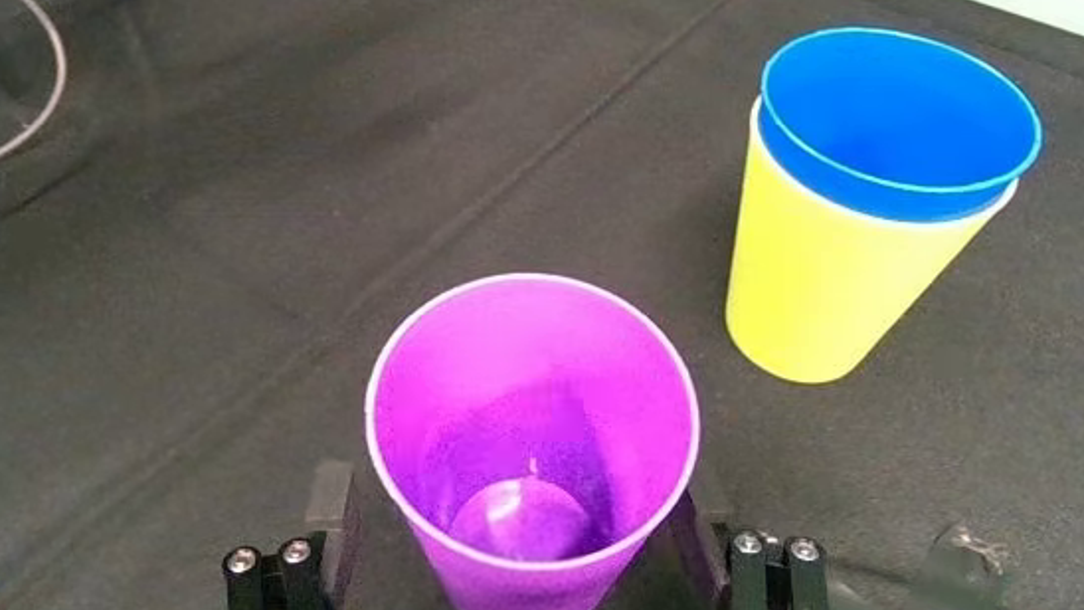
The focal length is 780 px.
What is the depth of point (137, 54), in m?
0.381
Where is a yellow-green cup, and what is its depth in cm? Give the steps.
Pixel: (823, 290)
Edge pixels: (724, 307), (963, 50)
Size in pixels = sqrt((963 - 724)^2 + (307 - 50)^2) = 351 px
Actual size ≈ 9.8 cm
Distance = focal length * actual size / size in pixels = 780 * 9.8 / 351 = 21.8 cm
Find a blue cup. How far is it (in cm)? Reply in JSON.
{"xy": [897, 123], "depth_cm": 21.9}
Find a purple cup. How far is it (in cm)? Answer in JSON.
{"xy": [535, 460], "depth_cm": 21.6}
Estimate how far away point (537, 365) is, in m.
0.190
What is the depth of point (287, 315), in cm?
27.0
